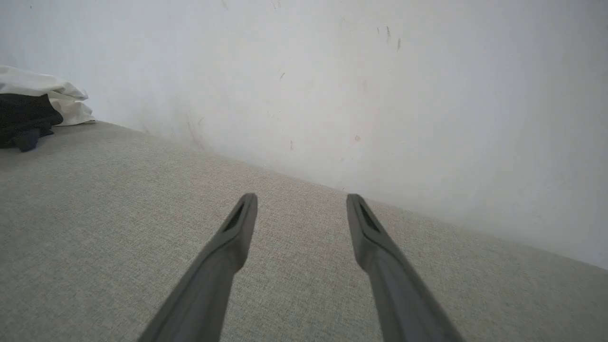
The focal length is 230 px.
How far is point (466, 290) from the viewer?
7.90 inches

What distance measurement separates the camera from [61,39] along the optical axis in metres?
0.598

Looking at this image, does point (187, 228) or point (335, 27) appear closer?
point (187, 228)

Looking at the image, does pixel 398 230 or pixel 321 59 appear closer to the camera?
pixel 398 230

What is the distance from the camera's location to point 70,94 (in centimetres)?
39.2

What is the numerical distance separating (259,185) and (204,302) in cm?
25.2

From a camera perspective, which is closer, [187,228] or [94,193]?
[187,228]

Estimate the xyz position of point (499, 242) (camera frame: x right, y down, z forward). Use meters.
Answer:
(0.230, 0.083, 0.266)

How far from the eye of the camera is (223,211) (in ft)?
0.829

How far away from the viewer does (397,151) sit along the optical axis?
0.376 metres

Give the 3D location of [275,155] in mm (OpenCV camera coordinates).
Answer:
(-53, -33, 482)

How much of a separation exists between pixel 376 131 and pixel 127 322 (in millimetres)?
364

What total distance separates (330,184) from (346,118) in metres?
0.134

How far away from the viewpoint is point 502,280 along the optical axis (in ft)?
0.704

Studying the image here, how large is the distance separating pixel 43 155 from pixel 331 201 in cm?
41.6

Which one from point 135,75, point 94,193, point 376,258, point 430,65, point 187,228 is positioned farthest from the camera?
point 135,75

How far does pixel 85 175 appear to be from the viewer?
0.286 meters

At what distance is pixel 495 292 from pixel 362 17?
0.348 meters

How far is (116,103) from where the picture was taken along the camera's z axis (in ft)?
2.049

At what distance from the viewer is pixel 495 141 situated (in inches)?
12.37

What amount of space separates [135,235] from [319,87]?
0.316 meters

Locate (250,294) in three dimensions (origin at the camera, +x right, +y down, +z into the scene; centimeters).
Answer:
(-3.8, 9.2, 17.5)

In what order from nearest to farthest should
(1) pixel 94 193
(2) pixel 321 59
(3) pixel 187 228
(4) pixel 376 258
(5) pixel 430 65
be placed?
(4) pixel 376 258 < (3) pixel 187 228 < (1) pixel 94 193 < (5) pixel 430 65 < (2) pixel 321 59
